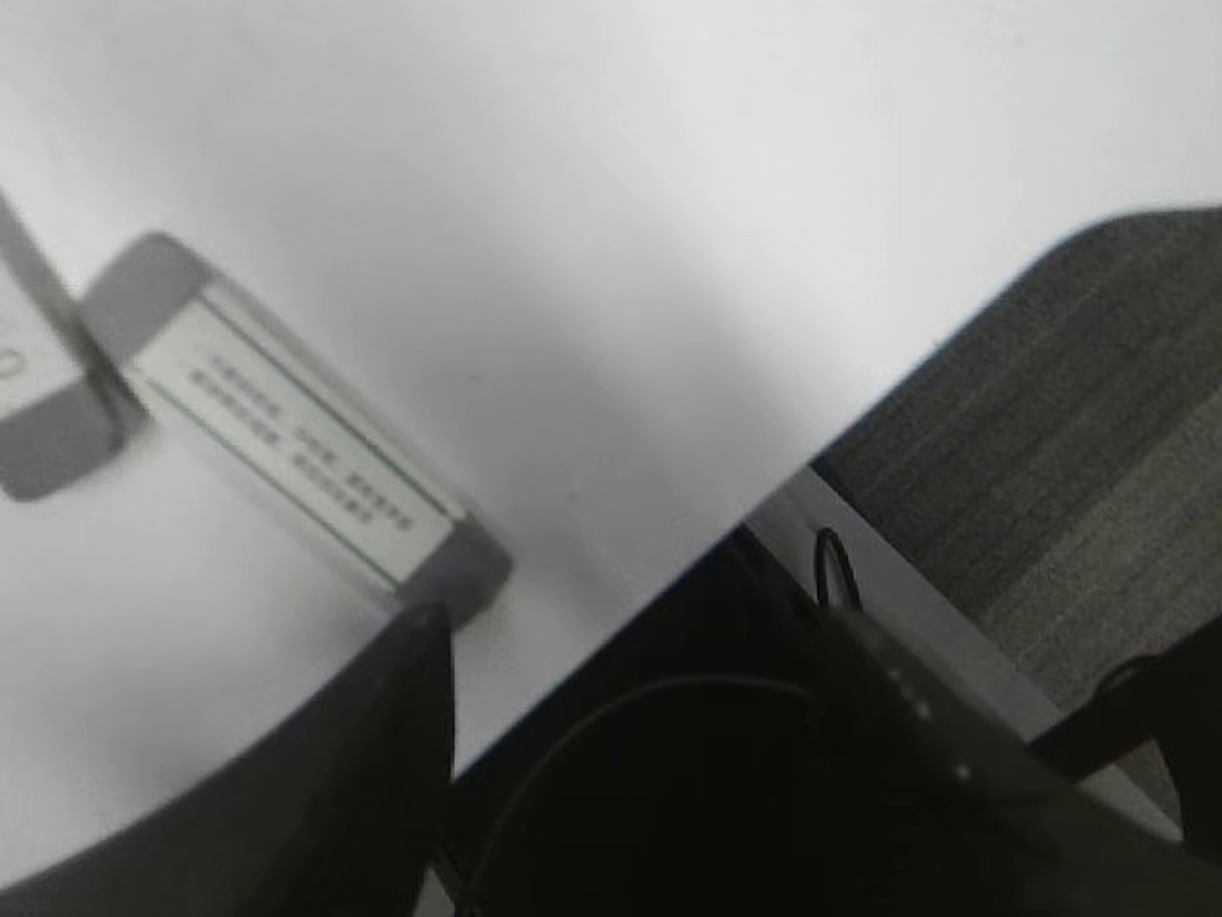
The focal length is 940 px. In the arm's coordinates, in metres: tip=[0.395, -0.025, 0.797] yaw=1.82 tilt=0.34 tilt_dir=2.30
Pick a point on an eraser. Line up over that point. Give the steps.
Eraser: at (218, 371)
Going straight down, the gripper lands at: (567, 582)
Error right in the image ≈ -0.049 m
Error up in the image ≈ 0.036 m
Image right, in the arm's axes = (cos(yaw), sin(yaw)) = (cos(1.82), sin(1.82)) = (-0.247, 0.969)
Image up, in the arm's axes = (-sin(yaw), cos(yaw)) = (-0.969, -0.247)
Move = error right × image right + error up × image up = -0.049 × (-0.247, 0.969) + 0.036 × (-0.969, -0.247) = (-0.023, -0.056) m
Goal = tip + move = (0.395, -0.025) + (-0.023, -0.056) = (0.372, -0.081) m
Distance to move = √((-0.023)² + (-0.056)²) = 0.061 m
Lined up before moving (within 0.02 m)? 0.061 ≥ 0.02, so no
